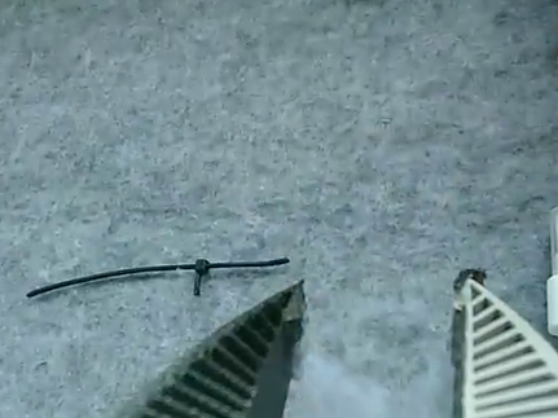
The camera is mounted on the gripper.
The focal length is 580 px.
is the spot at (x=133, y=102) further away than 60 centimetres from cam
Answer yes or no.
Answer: no
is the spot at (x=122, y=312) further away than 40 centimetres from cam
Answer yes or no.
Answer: no
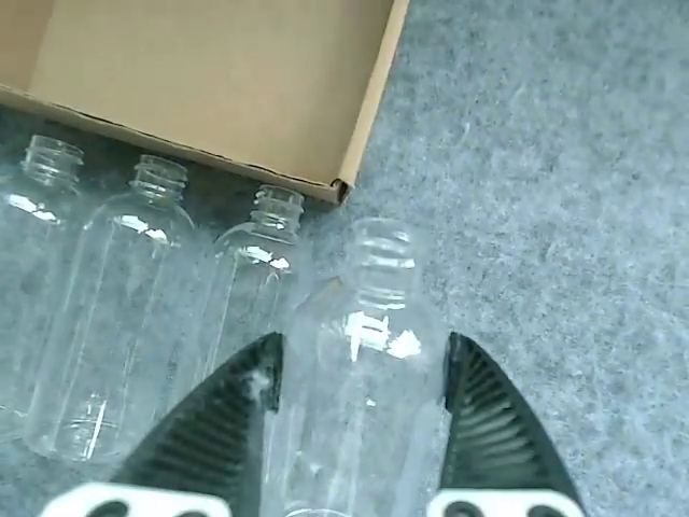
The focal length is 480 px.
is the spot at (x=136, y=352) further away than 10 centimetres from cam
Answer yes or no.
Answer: yes
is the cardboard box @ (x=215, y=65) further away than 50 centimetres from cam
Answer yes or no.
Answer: no
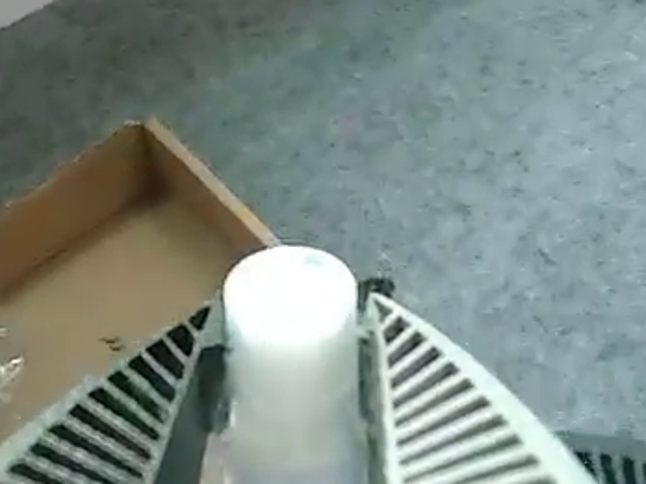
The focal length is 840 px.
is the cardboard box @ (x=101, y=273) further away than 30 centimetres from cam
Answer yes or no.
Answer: yes
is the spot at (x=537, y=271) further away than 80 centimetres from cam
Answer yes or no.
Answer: no
